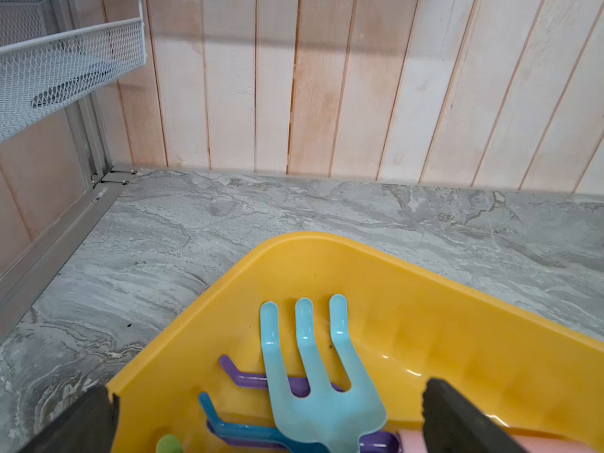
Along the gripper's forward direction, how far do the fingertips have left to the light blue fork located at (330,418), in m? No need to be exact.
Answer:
About 0.05 m
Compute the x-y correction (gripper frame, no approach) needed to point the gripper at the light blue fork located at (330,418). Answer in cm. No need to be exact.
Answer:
4 cm to the right; 9 cm down
